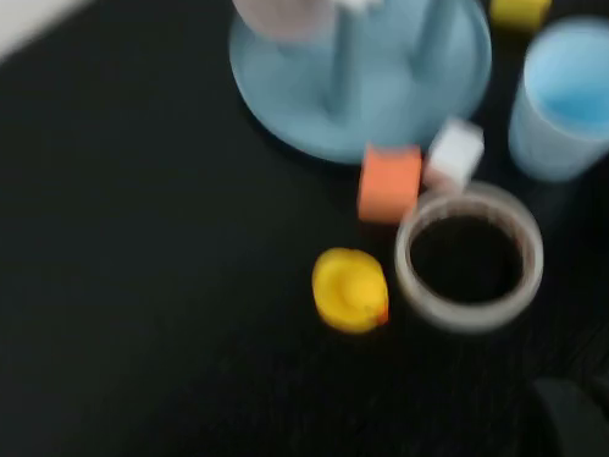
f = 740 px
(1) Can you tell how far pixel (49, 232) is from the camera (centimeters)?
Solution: Somewhere near 51.5 centimeters.
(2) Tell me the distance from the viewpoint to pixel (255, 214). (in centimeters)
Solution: 52.5 centimeters from the camera.
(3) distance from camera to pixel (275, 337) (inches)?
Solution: Approximately 19.0 inches.
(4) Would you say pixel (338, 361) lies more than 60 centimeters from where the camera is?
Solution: No
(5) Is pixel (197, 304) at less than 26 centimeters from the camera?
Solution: No
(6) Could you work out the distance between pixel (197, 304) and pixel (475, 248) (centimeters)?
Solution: About 19.5 centimeters apart.
